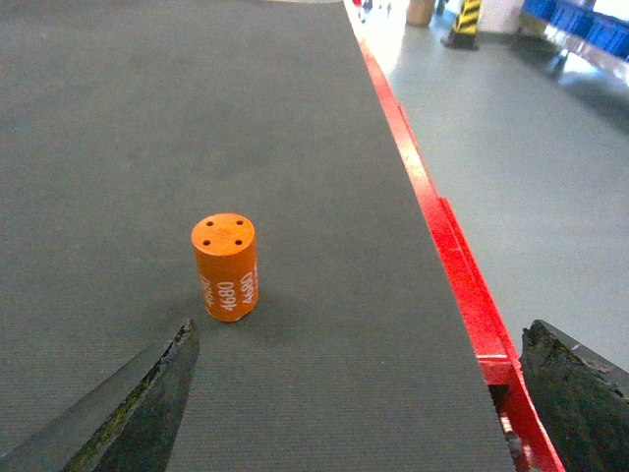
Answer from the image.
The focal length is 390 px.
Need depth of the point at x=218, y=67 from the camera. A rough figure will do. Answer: Approx. 72 centimeters.
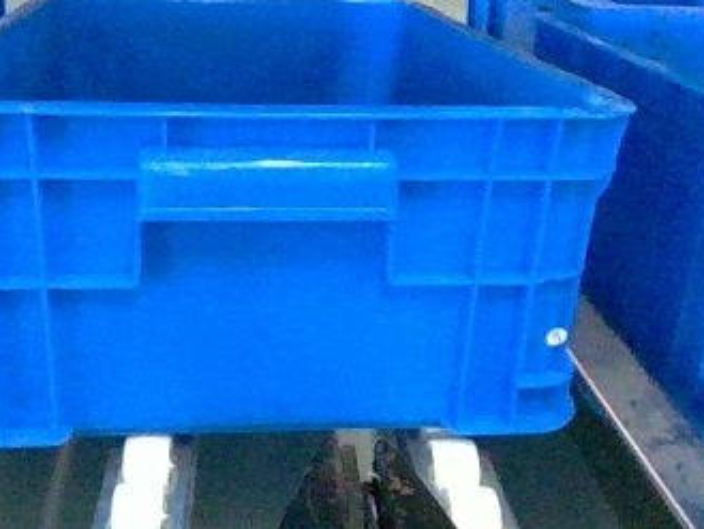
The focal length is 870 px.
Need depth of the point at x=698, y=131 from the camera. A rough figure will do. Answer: Approx. 44 centimeters.
